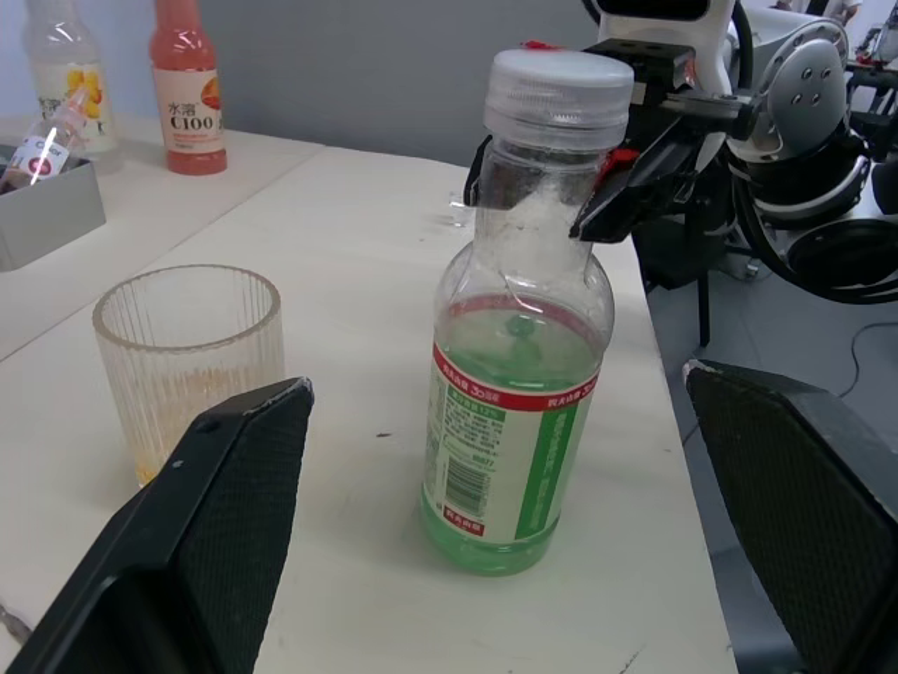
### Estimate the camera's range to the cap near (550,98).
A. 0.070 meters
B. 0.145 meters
B

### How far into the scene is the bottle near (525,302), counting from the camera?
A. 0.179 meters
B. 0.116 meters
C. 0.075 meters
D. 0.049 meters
A

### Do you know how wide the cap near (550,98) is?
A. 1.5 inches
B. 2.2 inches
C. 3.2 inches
A

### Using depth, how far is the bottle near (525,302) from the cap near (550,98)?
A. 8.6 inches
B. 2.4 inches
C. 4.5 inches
B

